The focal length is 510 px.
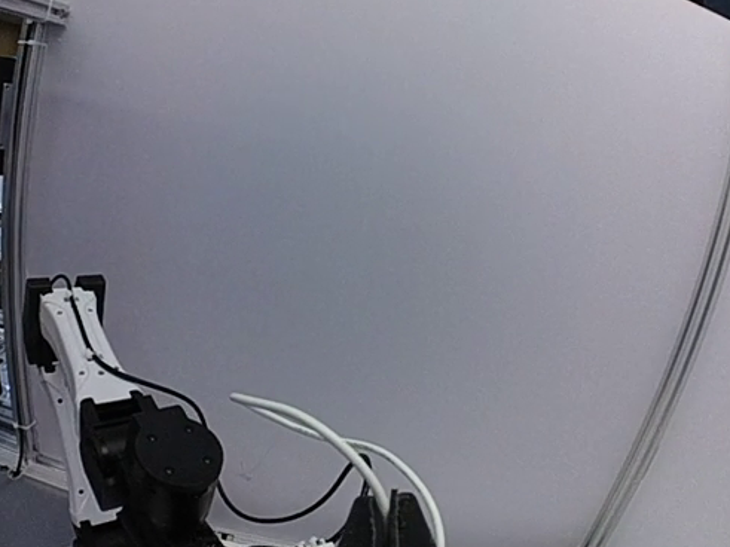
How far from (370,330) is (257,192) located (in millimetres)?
236

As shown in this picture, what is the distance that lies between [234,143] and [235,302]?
21.0 centimetres

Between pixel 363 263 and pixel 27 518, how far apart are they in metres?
0.654

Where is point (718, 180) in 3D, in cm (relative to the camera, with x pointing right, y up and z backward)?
(53.7, 13.7, -64.1)

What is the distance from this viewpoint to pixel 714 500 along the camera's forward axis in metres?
0.554

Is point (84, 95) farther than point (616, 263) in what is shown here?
No

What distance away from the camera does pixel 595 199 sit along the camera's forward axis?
64.6 cm

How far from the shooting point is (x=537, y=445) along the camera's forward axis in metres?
0.748

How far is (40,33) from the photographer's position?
1.828 ft

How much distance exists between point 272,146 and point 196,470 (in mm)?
435

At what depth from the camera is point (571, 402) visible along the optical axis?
0.729 meters

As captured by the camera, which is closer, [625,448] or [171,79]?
[171,79]

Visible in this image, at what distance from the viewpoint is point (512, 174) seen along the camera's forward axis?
636 mm

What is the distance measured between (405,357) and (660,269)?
0.404 m

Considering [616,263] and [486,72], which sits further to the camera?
[616,263]

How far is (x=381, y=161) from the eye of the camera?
24.79 inches

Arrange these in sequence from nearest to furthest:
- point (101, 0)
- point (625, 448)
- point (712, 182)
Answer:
point (101, 0), point (712, 182), point (625, 448)

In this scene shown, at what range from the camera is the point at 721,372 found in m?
0.616

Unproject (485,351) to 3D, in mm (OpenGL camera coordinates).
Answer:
(168, -110, -701)

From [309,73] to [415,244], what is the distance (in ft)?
0.838

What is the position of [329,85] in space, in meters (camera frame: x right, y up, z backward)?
(-0.045, 0.231, -0.603)

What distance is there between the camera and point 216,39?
0.583m

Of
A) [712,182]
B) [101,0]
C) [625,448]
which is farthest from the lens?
[625,448]
